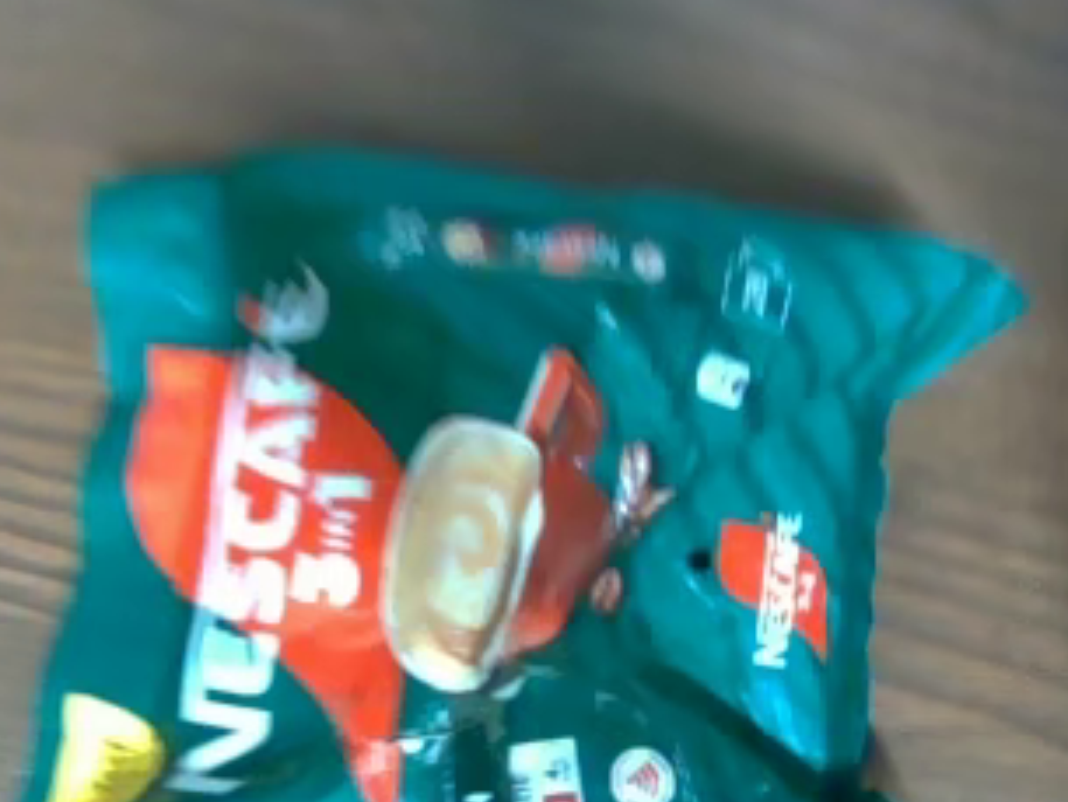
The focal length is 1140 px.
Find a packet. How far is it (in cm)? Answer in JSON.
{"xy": [453, 716], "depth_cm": 23.8}
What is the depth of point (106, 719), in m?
0.29
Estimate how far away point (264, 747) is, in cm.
25.5
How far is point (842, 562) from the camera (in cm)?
29.0
